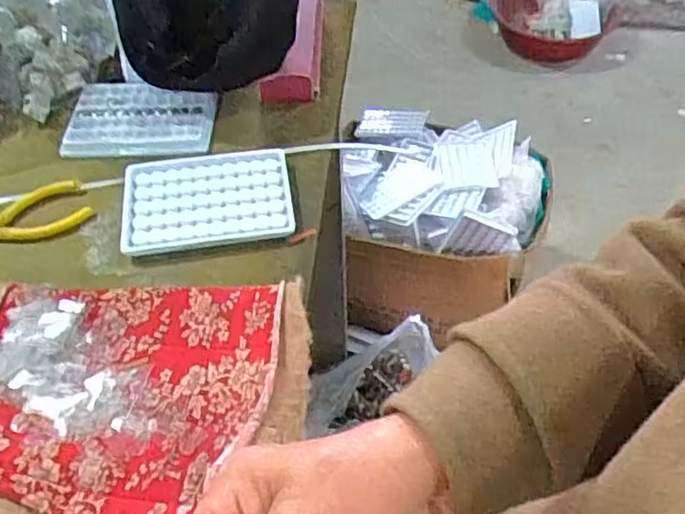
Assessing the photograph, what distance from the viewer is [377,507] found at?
0.813ft

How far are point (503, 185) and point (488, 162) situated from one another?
5.6 cm

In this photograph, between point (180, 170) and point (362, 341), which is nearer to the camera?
point (180, 170)

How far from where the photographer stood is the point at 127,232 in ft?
1.60

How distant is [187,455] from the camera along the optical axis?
0.37 meters

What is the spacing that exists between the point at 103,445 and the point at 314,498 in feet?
0.60

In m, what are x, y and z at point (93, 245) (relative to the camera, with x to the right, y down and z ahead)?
(-0.189, -0.008, 0.493)

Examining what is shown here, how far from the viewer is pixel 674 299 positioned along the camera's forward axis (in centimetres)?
29.3

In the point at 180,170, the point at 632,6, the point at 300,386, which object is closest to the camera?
the point at 300,386

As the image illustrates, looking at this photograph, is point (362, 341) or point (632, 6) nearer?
point (362, 341)

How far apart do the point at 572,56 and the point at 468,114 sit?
32.0 cm

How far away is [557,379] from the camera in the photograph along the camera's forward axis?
27.4 cm

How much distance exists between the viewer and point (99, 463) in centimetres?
36.5

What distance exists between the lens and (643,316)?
296mm

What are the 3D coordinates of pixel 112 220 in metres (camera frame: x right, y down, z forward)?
(-0.178, -0.028, 0.504)

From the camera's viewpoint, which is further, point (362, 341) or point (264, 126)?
point (362, 341)

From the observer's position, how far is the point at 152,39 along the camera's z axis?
54.0 cm

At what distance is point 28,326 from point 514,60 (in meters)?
1.76

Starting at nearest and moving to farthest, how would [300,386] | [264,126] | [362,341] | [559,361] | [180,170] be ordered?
1. [559,361]
2. [300,386]
3. [180,170]
4. [264,126]
5. [362,341]

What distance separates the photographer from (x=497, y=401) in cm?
26.8

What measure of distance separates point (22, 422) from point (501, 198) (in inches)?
32.18

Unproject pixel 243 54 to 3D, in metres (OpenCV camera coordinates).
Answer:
(-0.086, -0.176, 0.563)

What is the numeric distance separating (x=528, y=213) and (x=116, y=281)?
74.7cm
